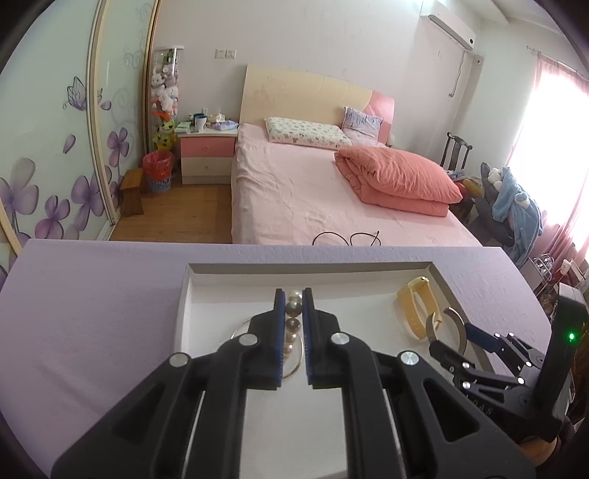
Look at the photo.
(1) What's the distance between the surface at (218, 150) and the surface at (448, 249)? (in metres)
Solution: 1.660 m.
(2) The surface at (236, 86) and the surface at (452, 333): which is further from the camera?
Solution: The surface at (236, 86).
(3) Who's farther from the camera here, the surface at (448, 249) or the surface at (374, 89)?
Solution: The surface at (374, 89).
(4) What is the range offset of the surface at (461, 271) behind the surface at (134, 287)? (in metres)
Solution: 0.144 m.
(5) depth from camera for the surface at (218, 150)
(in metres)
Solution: 1.588 m.
